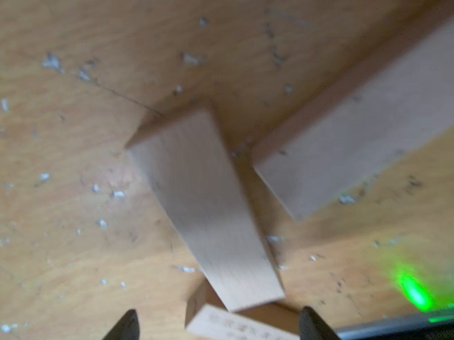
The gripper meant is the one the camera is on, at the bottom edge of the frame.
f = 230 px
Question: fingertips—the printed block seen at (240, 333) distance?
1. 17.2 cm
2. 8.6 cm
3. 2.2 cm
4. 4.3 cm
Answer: 4. 4.3 cm

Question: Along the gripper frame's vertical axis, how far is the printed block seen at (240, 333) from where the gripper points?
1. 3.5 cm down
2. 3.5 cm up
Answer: 1. 3.5 cm down

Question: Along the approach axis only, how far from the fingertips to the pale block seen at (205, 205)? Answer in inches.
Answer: 0.4 in

